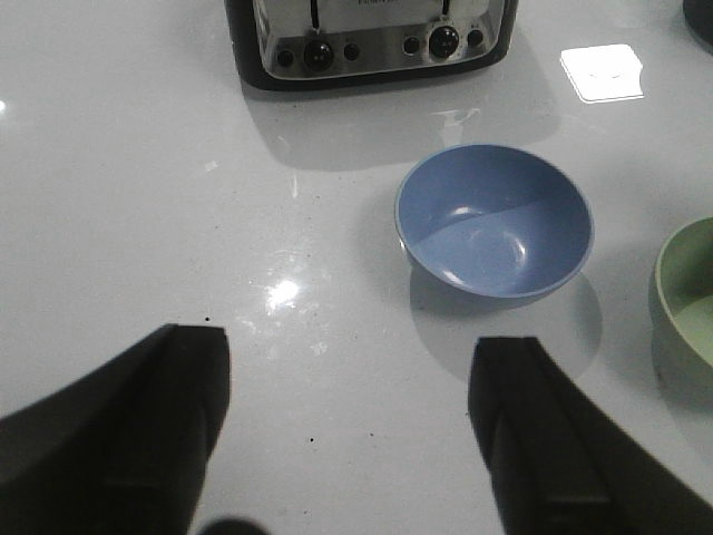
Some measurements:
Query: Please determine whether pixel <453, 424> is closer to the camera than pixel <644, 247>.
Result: Yes
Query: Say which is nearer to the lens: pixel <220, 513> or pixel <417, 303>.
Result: Pixel <220, 513>
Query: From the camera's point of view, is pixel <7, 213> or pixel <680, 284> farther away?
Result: Pixel <7, 213>
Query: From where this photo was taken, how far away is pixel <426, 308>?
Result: Approx. 400 millimetres
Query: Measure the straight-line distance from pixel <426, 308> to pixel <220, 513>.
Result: Approx. 188 millimetres
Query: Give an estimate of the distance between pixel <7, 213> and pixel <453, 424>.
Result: Approx. 394 millimetres
